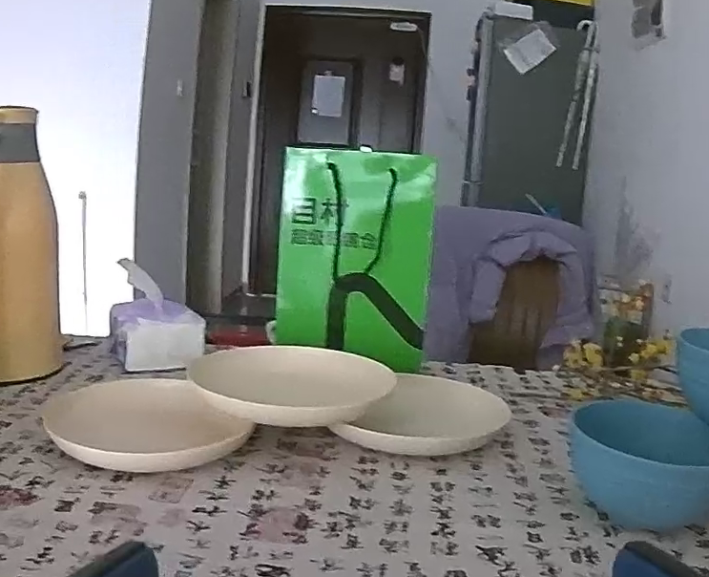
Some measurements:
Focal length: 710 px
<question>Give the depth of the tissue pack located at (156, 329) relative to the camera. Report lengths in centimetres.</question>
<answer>The range from the camera to the tissue pack located at (156, 329) is 88.3 cm.</answer>
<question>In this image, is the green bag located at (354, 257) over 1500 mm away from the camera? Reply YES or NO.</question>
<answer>NO</answer>
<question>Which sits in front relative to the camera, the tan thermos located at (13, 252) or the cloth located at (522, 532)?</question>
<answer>Of the tan thermos located at (13, 252) and the cloth located at (522, 532), the camera is closer to the cloth.</answer>
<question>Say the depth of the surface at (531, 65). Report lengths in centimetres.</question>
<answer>The surface at (531, 65) sits 343.8 cm from the camera.</answer>
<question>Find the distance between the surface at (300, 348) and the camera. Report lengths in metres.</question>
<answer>The estimated depth of the surface at (300, 348) from the camera is 0.803 m.</answer>
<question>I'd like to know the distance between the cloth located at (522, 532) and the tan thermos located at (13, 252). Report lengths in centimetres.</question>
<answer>The segment joining the cloth located at (522, 532) and the tan thermos located at (13, 252) has a length of 64.0 cm.</answer>
